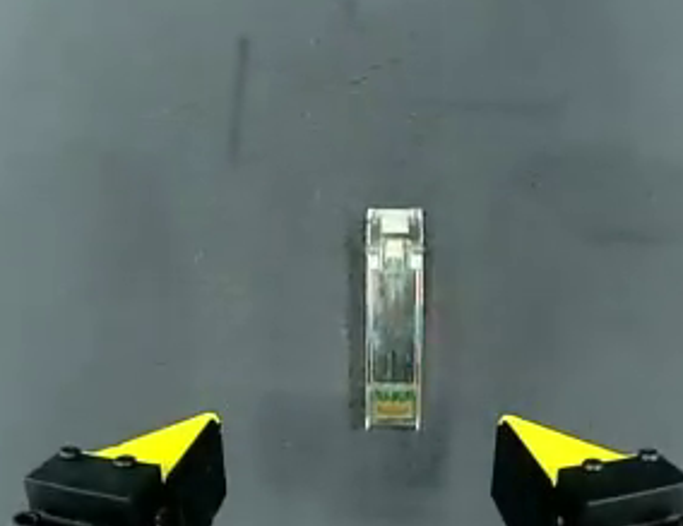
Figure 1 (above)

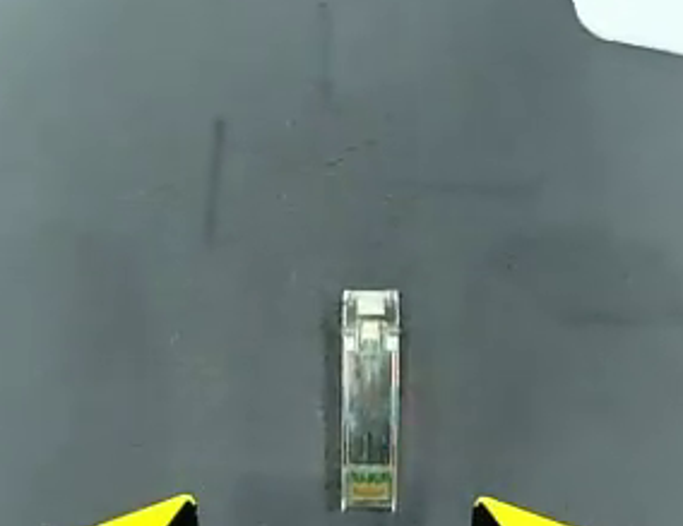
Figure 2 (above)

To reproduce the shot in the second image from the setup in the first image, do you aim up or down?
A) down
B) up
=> B
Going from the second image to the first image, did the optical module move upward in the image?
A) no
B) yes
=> B
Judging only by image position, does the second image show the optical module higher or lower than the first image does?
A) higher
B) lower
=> B
